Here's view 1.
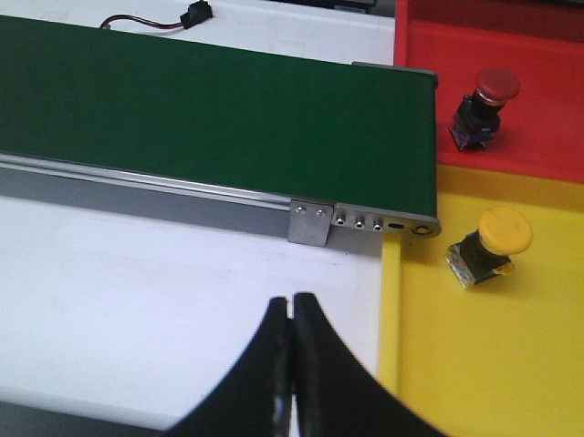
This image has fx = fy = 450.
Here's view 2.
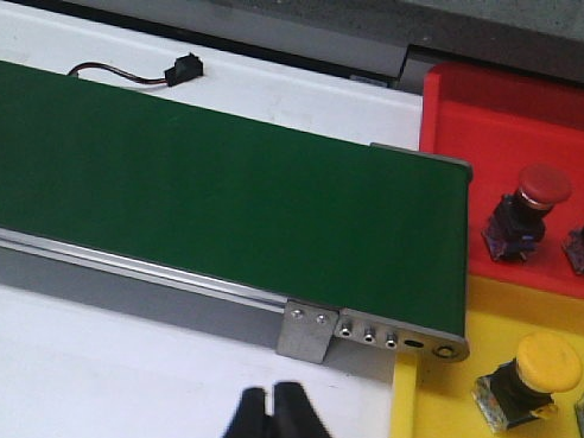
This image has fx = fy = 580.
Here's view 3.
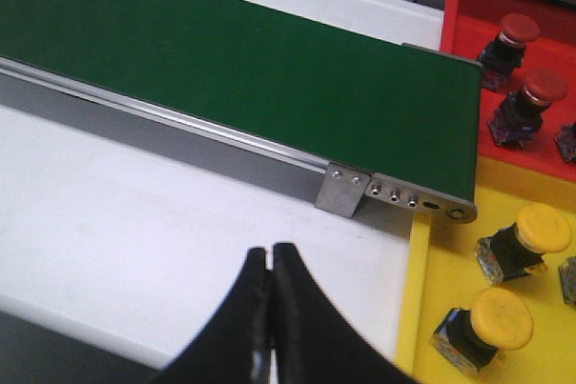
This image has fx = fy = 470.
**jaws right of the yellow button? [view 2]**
No

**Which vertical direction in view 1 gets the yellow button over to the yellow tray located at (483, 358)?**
Down

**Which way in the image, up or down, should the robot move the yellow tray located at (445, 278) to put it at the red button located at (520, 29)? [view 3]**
Up

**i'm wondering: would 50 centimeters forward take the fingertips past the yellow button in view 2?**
Yes

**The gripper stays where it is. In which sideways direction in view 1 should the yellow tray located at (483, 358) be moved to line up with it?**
Left

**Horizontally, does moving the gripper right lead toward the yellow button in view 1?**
Yes

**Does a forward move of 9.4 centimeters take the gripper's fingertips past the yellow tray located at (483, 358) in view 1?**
No

